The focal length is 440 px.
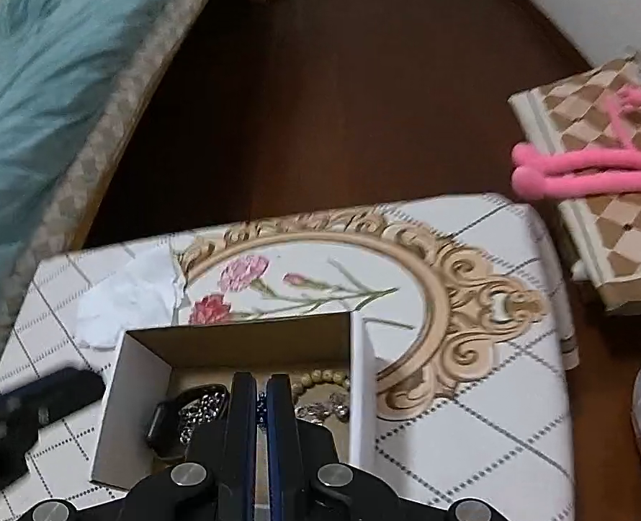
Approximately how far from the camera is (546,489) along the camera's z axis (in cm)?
23.3

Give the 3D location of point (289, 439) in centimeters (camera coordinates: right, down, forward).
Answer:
(-0.6, 4.0, 9.3)

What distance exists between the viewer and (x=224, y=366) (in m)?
0.34

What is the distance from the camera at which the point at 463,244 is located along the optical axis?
358 mm

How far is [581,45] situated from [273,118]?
3.197 feet

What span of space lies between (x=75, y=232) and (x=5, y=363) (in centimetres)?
26.2

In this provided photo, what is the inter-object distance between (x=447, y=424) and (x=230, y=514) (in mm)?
241

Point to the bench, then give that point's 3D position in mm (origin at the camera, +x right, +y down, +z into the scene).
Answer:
[494, 432], at (120, 112, 267)

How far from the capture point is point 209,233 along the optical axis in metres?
0.45

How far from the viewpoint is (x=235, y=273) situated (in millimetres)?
405

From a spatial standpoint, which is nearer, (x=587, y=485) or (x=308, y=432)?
(x=308, y=432)

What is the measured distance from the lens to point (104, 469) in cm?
25.5

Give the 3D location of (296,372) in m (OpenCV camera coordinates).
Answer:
(-0.017, 0.084, 0.328)

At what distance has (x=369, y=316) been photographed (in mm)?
344

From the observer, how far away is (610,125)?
651 mm

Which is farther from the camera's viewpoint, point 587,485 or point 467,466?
point 587,485

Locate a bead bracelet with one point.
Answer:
(321,379)

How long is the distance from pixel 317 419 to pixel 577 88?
78.6 centimetres

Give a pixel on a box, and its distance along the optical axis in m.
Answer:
(361, 359), 0.248 m

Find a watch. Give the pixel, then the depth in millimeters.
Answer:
(163, 421), 300 millimeters

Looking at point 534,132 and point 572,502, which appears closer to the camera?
point 572,502
